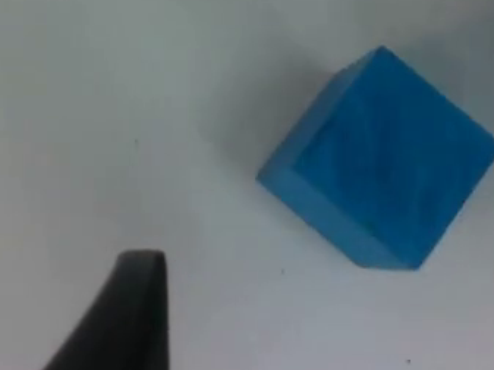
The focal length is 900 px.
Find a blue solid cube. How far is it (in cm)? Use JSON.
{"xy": [383, 157], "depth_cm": 27.7}
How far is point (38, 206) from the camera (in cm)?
30.6
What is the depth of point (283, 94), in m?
0.328
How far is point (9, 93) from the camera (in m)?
0.313
